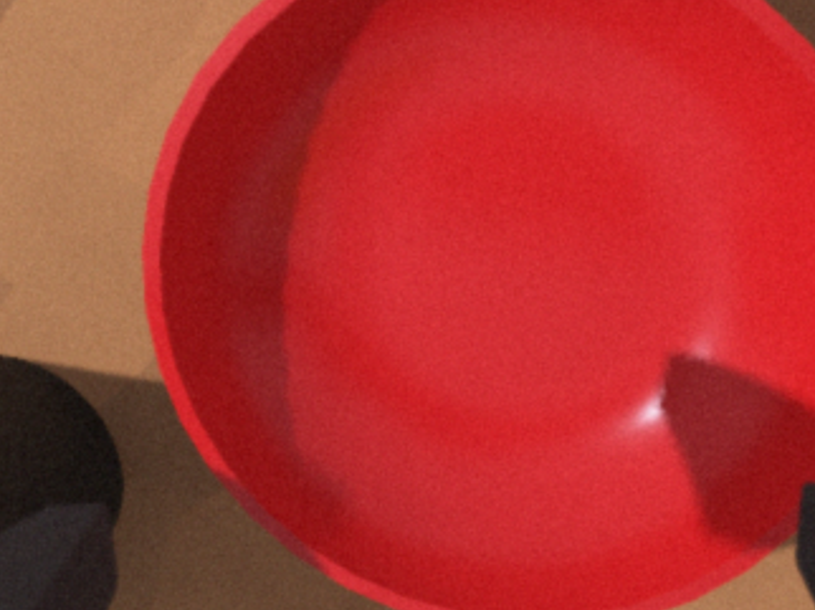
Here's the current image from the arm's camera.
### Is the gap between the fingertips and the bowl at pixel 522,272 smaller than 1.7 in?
no

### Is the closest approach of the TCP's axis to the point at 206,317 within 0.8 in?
no

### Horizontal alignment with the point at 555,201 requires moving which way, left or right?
right

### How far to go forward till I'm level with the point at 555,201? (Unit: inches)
3.2

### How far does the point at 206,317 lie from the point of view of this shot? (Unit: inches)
6.7

